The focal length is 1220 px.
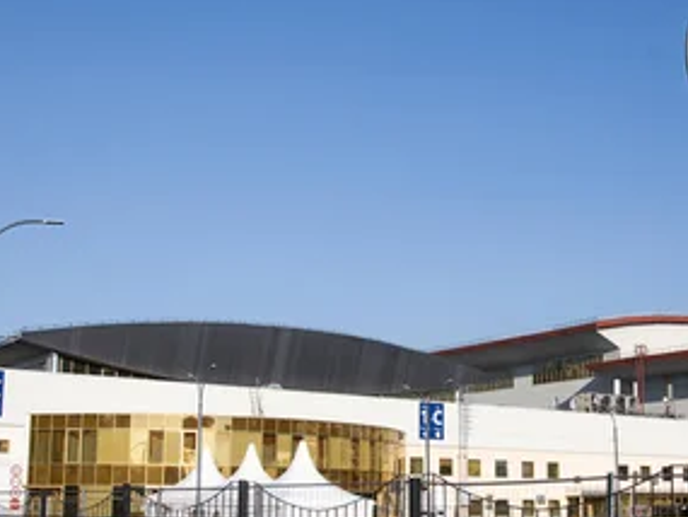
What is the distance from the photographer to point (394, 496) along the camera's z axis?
1217 centimetres

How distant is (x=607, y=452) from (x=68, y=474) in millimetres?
36127

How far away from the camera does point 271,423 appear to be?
64.3 m

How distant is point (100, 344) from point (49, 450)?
1605 centimetres

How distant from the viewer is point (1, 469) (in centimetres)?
5955

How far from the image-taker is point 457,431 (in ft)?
238

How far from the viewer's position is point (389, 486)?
1290 centimetres

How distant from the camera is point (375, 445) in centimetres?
6746

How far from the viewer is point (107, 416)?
200ft

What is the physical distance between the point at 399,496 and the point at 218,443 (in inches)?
2036

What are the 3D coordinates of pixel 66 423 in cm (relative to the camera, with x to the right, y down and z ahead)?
(-1387, 828, 6091)

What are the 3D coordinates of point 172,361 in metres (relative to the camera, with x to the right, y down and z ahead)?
(-11.07, 6.64, 78.73)

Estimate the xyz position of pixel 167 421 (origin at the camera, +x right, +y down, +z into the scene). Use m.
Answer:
(-8.93, 8.27, 61.75)

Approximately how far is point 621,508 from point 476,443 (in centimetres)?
6359

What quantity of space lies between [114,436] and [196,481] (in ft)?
79.1

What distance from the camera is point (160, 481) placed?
6130cm

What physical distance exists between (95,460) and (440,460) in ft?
72.7

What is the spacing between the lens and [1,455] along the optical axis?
60126 mm

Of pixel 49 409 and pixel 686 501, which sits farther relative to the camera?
pixel 49 409
